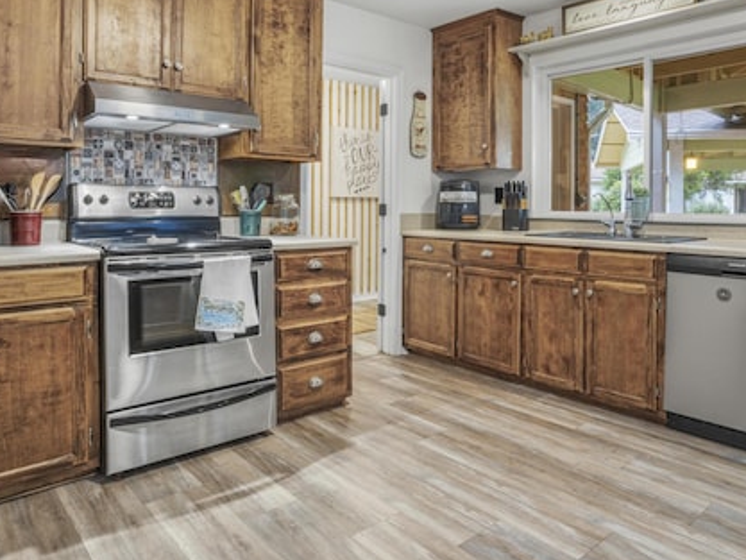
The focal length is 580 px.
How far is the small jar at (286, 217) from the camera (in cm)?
348.8
